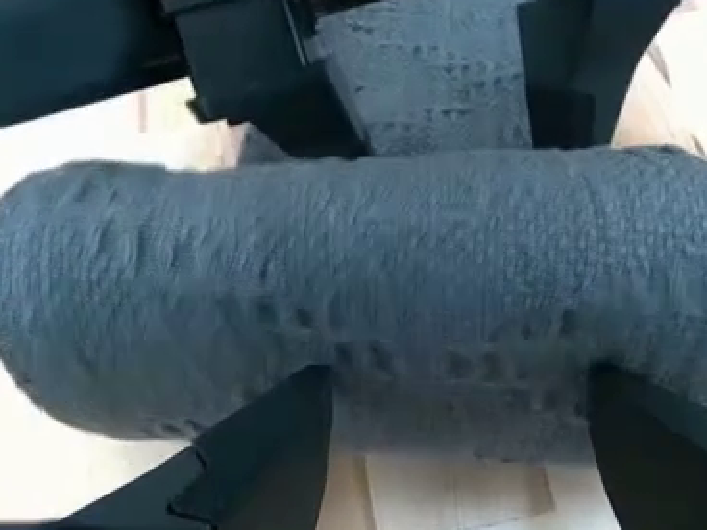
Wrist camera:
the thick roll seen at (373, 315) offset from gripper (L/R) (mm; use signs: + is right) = -17
